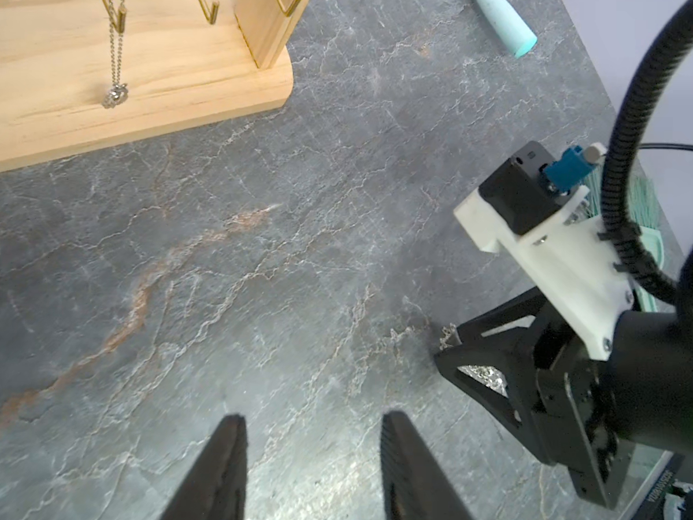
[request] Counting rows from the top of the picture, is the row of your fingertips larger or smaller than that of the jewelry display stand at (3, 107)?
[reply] larger
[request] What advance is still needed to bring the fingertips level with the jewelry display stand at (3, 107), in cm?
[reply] 13.2 centimetres
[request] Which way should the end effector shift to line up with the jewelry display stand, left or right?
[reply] left
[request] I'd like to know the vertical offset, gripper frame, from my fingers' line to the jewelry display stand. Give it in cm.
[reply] up 4.5 centimetres
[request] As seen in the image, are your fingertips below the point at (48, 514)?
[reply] no
